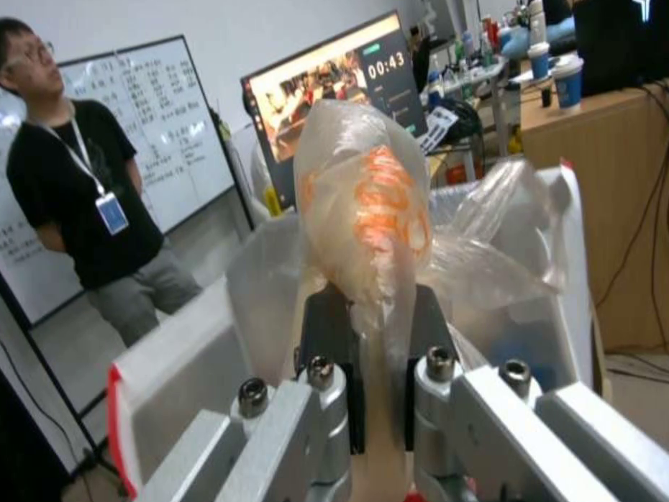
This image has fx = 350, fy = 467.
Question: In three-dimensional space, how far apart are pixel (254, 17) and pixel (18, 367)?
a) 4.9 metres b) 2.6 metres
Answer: b

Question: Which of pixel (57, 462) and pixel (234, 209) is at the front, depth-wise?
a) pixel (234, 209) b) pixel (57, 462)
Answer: b

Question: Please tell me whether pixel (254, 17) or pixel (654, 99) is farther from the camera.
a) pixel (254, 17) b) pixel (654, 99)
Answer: a

